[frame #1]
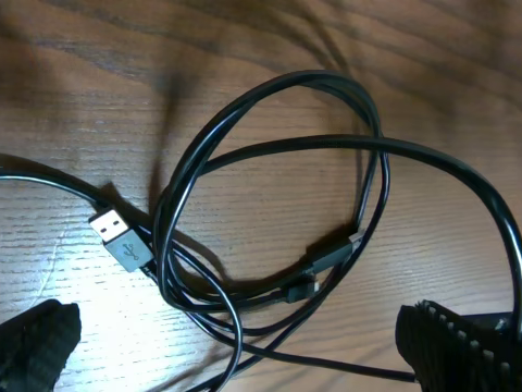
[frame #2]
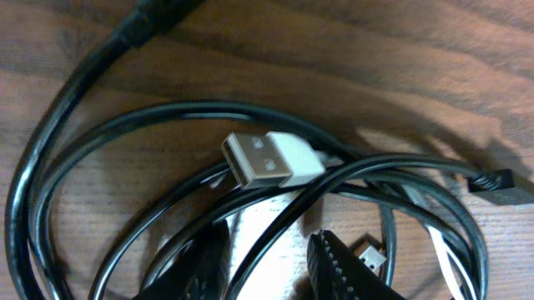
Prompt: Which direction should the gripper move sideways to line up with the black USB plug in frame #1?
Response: left

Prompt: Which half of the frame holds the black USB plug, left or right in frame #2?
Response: right

